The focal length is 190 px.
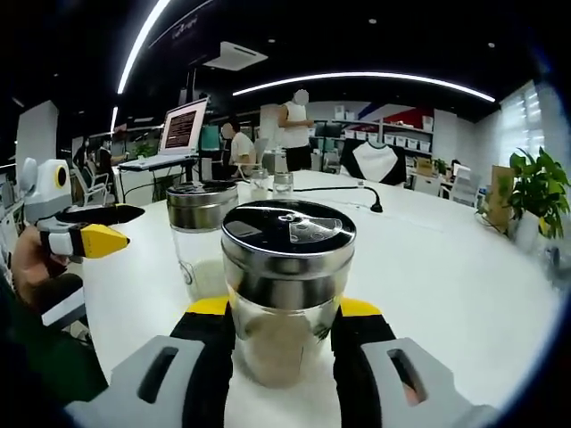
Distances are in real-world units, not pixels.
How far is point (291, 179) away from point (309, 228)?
353mm

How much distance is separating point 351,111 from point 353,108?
0.123 metres

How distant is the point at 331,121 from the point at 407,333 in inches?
218.25

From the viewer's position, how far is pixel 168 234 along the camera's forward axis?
301 mm

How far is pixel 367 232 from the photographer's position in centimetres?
34.9

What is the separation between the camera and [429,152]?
11.142ft

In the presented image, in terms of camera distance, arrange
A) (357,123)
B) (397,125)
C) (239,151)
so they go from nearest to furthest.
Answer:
(239,151)
(397,125)
(357,123)

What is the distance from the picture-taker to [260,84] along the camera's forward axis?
12.223ft

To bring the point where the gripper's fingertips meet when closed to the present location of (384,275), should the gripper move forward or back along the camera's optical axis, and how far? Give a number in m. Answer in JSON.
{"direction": "forward", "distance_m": 0.091}

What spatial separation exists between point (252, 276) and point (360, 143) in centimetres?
134.9

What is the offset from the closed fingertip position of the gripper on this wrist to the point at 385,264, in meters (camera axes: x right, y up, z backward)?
(0.141, -0.019, -0.117)

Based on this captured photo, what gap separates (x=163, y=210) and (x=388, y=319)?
504mm

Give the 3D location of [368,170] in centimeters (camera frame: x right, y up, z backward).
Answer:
(57.1, 29.1, -115.0)

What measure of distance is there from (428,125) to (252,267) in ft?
17.296

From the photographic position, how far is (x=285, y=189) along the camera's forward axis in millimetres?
411

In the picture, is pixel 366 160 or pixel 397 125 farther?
pixel 397 125

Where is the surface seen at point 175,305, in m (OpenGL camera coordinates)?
(-0.113, -0.095, -0.157)

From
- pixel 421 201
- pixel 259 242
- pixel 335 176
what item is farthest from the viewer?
pixel 335 176

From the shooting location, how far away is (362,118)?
4341 mm

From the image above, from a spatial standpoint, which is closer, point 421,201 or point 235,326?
point 235,326

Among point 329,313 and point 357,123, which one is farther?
point 357,123

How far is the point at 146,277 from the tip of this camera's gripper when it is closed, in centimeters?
19.8

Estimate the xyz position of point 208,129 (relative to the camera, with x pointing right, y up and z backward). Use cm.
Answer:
(-74.5, 83.9, -163.5)

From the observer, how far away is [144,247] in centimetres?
25.0

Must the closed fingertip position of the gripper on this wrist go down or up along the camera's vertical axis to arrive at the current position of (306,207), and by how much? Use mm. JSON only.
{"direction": "up", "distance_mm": 59}

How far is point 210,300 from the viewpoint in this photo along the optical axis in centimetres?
9.3

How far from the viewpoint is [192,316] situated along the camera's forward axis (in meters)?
0.074
